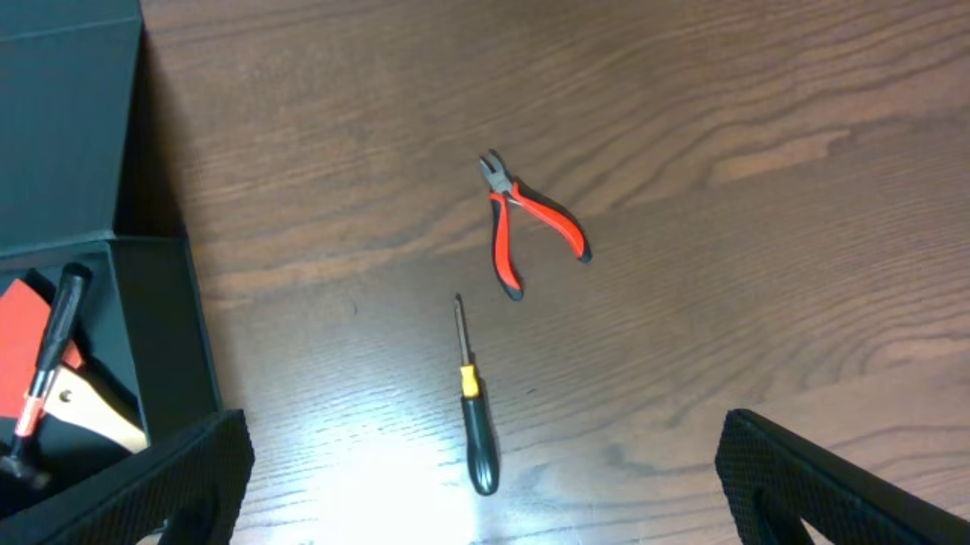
tool tip to the screwdriver near (473, 417) along axis = 8.6in
TCP lateral offset to the screwdriver near (473, 417) = Left: 0.3in
